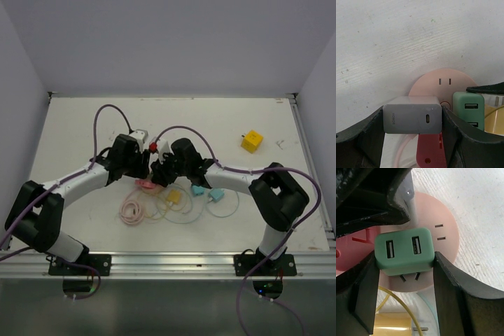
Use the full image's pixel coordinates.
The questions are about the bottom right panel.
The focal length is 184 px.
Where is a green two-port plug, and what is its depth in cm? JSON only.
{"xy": [404, 249], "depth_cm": 11.9}
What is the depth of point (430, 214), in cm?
17.1
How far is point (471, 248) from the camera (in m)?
0.20
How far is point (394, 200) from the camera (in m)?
0.08
